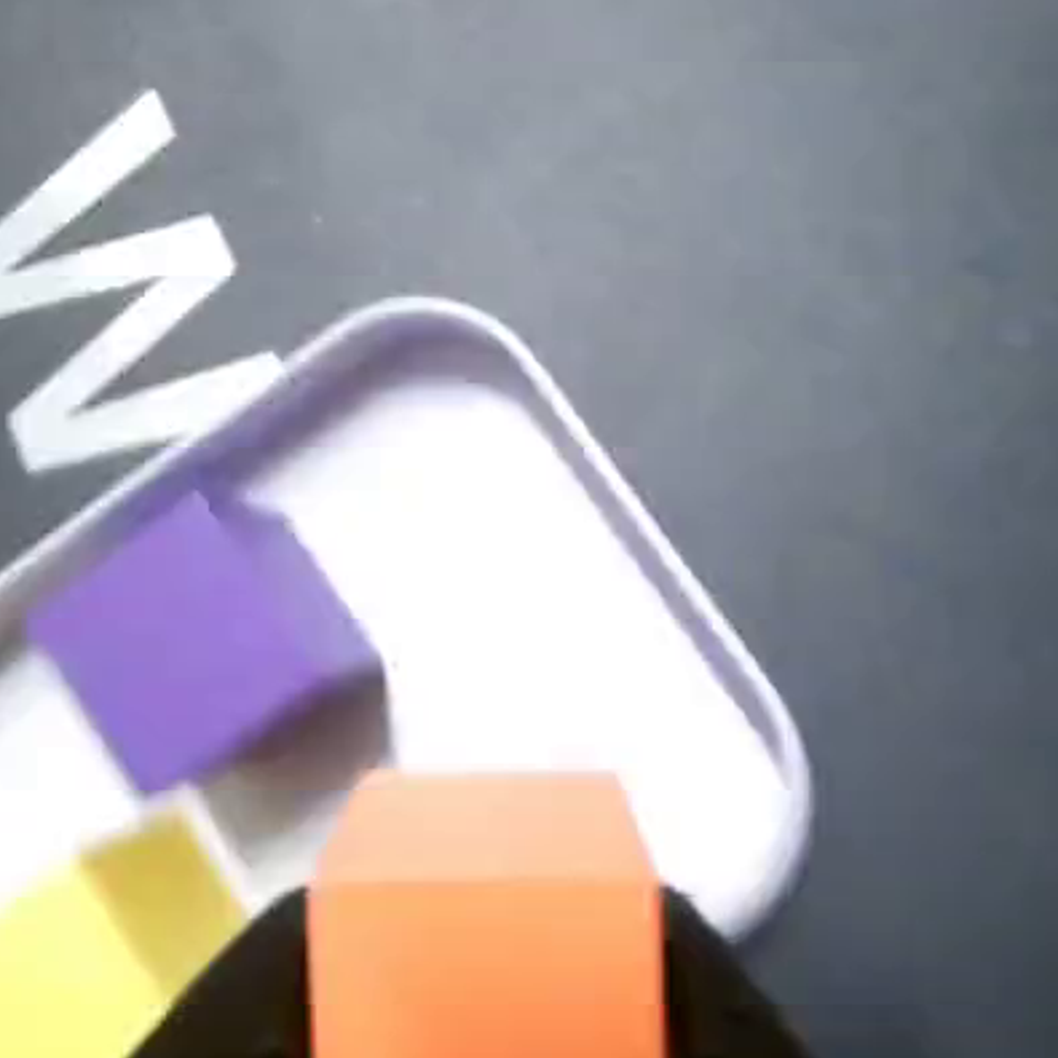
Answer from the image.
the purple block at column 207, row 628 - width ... 35 mm
